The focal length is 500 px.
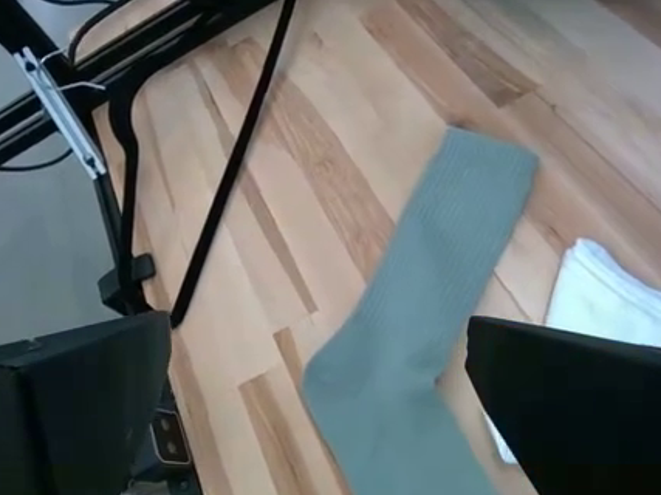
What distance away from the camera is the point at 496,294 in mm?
394

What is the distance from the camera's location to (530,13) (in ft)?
1.66

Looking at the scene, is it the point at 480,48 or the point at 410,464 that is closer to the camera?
the point at 410,464

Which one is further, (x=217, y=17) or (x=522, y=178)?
(x=217, y=17)

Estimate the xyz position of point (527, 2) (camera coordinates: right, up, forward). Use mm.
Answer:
(189, 239, 512)

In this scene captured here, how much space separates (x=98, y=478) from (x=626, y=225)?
0.41 m

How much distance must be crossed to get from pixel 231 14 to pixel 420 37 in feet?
0.76

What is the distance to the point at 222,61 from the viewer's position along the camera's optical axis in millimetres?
583

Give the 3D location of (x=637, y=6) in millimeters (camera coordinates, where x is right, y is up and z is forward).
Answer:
(270, 214, 479)

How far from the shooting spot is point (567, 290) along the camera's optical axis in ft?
1.24

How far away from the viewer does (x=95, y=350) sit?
7.5 cm

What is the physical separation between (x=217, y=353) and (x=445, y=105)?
0.31 m

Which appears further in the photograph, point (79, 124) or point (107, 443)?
point (79, 124)

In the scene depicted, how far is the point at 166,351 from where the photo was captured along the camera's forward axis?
4.11 inches

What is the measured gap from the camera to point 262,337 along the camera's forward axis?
0.42 m

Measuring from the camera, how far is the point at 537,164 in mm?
433

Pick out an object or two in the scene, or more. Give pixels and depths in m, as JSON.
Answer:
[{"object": "grey-green cloth", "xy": [418, 303], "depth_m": 0.400}]

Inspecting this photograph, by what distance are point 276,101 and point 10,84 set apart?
2378mm
